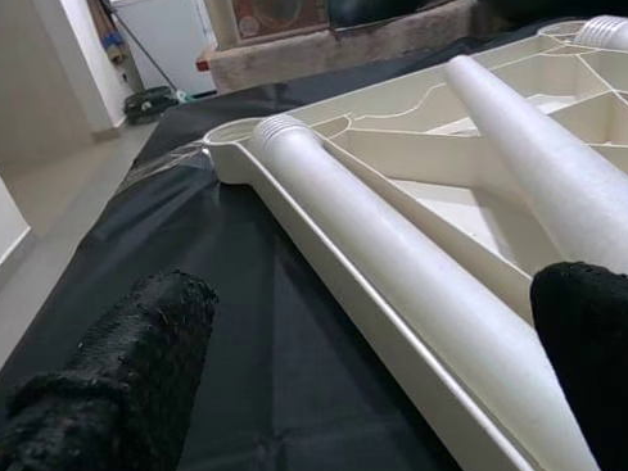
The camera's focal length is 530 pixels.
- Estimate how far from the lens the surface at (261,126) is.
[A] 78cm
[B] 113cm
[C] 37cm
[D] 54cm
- [C] 37cm
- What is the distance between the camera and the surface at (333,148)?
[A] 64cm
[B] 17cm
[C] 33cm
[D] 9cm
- [C] 33cm
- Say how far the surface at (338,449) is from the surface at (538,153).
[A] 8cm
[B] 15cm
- [B] 15cm
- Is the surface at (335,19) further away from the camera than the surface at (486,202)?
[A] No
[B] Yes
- [B] Yes
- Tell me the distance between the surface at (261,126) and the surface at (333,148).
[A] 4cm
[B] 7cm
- [B] 7cm
